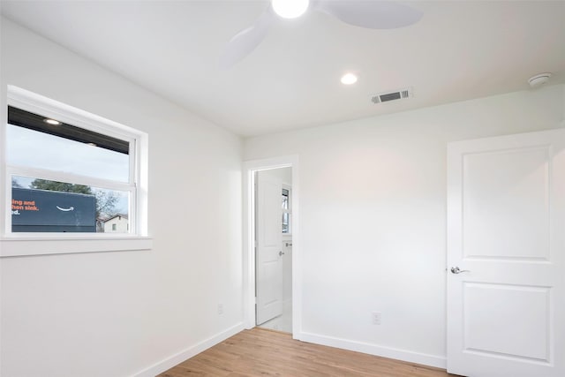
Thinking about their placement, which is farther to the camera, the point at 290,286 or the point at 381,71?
the point at 290,286

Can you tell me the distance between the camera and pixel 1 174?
5.92ft

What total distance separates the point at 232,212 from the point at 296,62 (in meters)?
2.17

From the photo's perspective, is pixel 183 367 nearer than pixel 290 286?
Yes

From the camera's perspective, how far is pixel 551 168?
255cm

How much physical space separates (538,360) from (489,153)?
1.72m

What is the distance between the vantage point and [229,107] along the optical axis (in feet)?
10.4

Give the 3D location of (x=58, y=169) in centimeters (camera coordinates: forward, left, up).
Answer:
(220, 157, 14)

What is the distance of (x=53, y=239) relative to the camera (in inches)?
79.2

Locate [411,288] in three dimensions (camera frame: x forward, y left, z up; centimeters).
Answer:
(311, -128, -99)

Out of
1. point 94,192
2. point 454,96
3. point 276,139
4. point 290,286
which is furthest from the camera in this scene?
point 290,286

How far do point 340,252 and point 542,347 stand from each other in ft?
5.98

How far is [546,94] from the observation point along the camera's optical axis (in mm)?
2689

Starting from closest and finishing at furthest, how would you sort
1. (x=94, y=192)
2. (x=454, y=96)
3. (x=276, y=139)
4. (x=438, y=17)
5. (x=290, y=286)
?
(x=438, y=17)
(x=94, y=192)
(x=454, y=96)
(x=276, y=139)
(x=290, y=286)

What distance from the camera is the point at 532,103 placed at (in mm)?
2736

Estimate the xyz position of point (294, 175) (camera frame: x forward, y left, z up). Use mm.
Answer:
(3834, -145, 162)

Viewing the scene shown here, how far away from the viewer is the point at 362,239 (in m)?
3.39

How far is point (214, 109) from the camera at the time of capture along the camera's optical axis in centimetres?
322

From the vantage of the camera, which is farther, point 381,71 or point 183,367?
point 183,367

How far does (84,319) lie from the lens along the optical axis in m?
2.20

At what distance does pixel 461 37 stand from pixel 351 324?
2.81m

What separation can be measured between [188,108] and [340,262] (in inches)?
90.8

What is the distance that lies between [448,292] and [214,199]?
2546 mm
